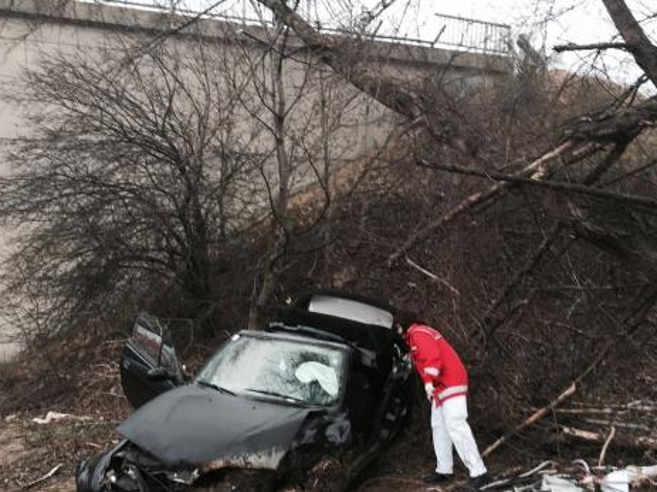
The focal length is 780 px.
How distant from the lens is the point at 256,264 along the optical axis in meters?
11.5

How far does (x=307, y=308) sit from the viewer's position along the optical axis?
7074mm

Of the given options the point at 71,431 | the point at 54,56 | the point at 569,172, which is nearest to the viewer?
the point at 569,172

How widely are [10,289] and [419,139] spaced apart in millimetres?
6123

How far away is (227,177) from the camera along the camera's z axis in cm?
1118

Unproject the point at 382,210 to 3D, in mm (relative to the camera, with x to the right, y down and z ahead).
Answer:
(748, -492, 10768)

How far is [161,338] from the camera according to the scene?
6719 millimetres

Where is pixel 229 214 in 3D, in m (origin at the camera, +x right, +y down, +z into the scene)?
(-1.48, -0.47, 11.59)

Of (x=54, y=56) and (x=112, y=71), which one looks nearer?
(x=112, y=71)

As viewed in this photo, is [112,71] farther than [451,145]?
Yes

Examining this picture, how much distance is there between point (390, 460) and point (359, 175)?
197 inches

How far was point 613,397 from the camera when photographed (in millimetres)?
7292

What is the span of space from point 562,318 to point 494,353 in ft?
2.51

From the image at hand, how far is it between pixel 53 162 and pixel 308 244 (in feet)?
12.2

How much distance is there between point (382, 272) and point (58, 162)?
15.5 feet

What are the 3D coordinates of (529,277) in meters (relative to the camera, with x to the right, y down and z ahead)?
(1.97, 0.31, 7.60)

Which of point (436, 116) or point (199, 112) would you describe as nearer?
point (436, 116)

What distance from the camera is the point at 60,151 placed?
420 inches

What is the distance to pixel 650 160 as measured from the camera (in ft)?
26.4

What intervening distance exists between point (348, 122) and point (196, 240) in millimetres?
2834

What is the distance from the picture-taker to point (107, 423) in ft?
30.9

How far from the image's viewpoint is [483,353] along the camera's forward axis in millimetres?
7223

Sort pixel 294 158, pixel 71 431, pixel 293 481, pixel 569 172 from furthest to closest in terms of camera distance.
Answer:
pixel 294 158 > pixel 71 431 > pixel 569 172 > pixel 293 481
